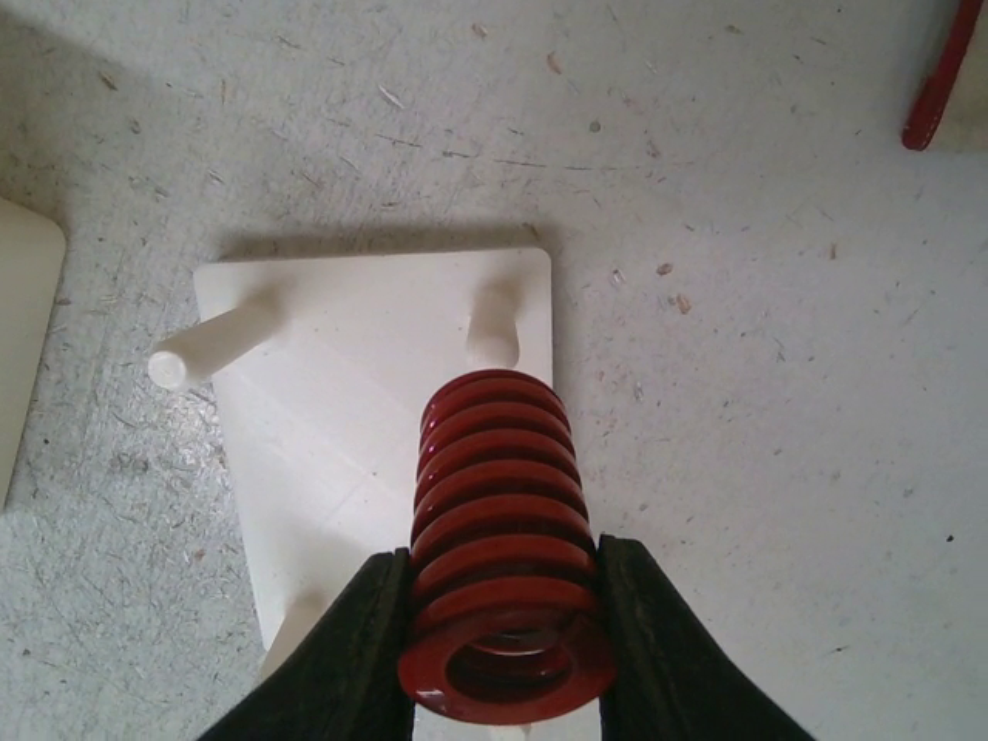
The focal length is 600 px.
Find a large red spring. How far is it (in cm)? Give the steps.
Location: (510, 647)
Edge pixels: (411, 562), (591, 533)
Apparent size = √((591 - 411)² + (562 - 533)²) = 182 px
Physical size ≈ 2.7 cm
Depth = focal length × physical size / apparent size = 600 × 2.7 / 182 = 8.9 cm
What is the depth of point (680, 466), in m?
0.236
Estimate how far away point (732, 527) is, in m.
0.244
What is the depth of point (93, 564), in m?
0.249
